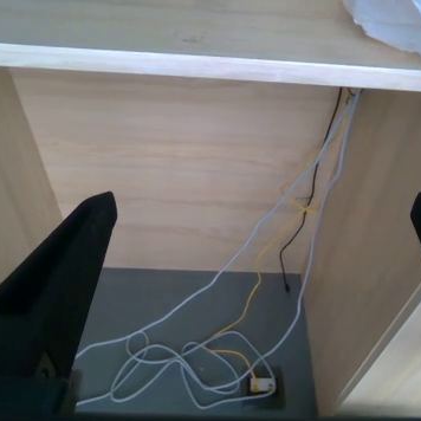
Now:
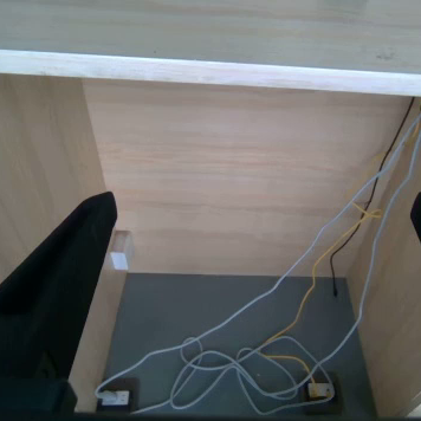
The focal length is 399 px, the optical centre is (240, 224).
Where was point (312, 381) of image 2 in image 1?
[253, 375]
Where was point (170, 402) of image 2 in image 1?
[110, 395]
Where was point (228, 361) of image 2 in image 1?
[172, 355]
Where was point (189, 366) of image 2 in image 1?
[133, 359]
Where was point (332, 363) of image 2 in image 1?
[276, 358]
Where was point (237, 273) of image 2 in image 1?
[190, 268]
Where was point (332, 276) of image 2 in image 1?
[282, 271]
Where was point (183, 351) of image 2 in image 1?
[129, 344]
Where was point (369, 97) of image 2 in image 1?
[298, 91]
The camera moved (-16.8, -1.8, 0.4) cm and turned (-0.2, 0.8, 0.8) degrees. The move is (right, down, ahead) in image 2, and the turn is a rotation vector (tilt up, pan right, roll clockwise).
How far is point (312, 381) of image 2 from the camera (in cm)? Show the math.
Same point in image 1: (253, 375)
Lens distortion: small
With the camera's turn undone = (253, 375) rotated by (0.2, -0.8, -0.8) degrees = (250, 373)
Parallax in x = 250 − 312 = -62 px
Pixels from centre = 250 − 240 = 10 px
Depth = (focal length × move right − pixels from centre × move ahead) / parallax = (399 × (-16.8) − 10 × 0.4) / (-62) = (-6703.2 − 4) / (-62) = -6707.2 / (-62) = 108.2 cm
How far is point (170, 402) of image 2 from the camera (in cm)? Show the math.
Same point in image 1: (110, 395)
Lens distortion: small
With the camera's turn undone = (110, 395) rotated by (0.2, -0.8, -0.8) degrees = (106, 396)
Parallax in x = 106 − 170 = -64 px
Pixels from centre = 106 − 240 = -134 px
Depth = (focal length × move right − pixels from centre × move ahead) / parallax = (399 × (-16.8) − (-134) × 0.4) / (-64) = (-6703.2 − (-53.6)) / (-64) = -6649.6 / (-64) = 103.9 cm
